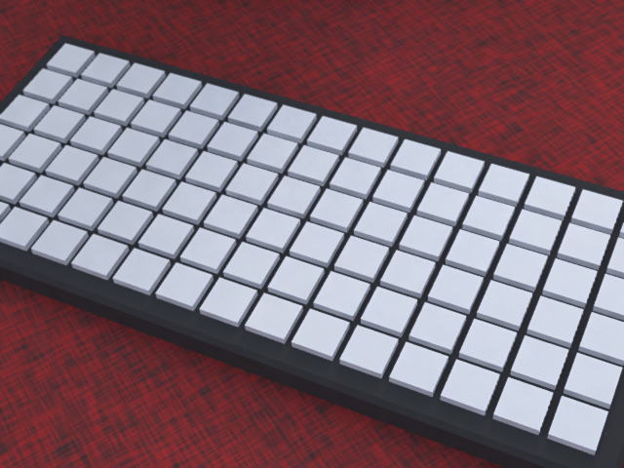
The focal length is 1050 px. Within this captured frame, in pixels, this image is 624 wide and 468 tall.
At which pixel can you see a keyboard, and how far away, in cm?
(323, 253), 40.4 cm

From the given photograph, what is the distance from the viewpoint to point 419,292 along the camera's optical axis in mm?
390

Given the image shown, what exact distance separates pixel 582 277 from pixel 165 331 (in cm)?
15.7

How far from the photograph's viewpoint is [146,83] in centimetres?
47.3

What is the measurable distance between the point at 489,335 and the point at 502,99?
143 mm

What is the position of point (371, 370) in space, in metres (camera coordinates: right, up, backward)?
(0.021, -0.048, -0.369)

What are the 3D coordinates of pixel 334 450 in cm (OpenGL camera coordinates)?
(0.8, -7.6, -36.9)

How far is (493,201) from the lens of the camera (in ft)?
1.37

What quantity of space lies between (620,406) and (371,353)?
0.09 m

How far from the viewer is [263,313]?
15.26 inches

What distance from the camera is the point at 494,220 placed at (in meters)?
0.41

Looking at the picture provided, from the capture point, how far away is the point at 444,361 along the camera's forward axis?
37.0 centimetres

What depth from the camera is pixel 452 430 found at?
35.7cm

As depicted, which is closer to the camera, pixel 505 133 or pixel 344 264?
pixel 344 264

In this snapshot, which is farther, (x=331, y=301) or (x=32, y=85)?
(x=32, y=85)

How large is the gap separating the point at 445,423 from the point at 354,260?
75mm

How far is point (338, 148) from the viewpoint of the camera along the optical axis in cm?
44.0

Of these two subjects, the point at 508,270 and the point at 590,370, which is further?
the point at 508,270
